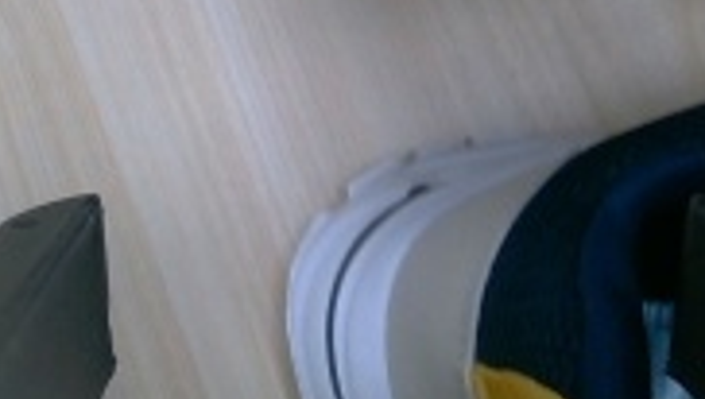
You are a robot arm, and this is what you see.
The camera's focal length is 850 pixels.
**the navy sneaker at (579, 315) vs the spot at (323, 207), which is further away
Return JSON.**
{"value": "spot at (323, 207)"}

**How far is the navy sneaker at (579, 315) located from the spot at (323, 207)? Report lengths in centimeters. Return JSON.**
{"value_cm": 10.3}

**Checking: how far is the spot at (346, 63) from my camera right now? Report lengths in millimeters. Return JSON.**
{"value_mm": 203}

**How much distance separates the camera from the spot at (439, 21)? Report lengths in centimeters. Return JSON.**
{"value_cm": 20.5}

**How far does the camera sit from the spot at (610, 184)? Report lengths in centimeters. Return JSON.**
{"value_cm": 11.4}

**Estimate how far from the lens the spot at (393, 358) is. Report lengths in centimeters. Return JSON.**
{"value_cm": 15.5}

